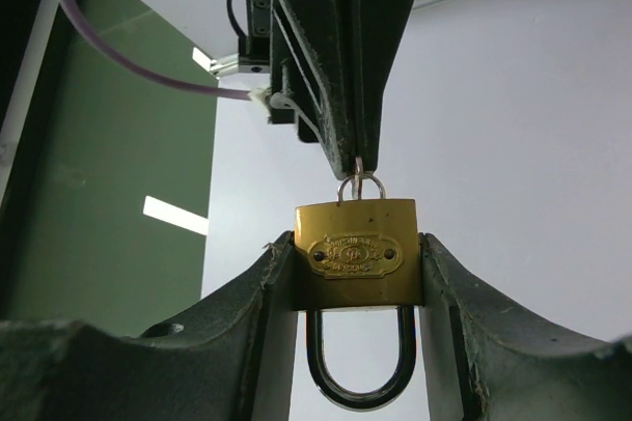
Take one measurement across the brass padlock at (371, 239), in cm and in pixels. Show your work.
Actual size ≈ 3.5 cm
Endpoints: (295, 243), (418, 238)
Size in the image = √((418 - 295)² + (243 - 238)²) = 123 px
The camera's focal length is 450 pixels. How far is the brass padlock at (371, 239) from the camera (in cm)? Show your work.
Distance = focal length · actual size / size in the image = 450 · 3.5 / 123 = 12.8 cm
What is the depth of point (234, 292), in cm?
9.4
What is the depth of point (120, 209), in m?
2.37
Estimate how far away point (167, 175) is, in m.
2.31
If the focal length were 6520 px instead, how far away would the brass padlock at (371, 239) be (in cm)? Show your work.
Distance = focal length · actual size / size in the image = 6520 · 3.5 / 123 = 185.5 cm
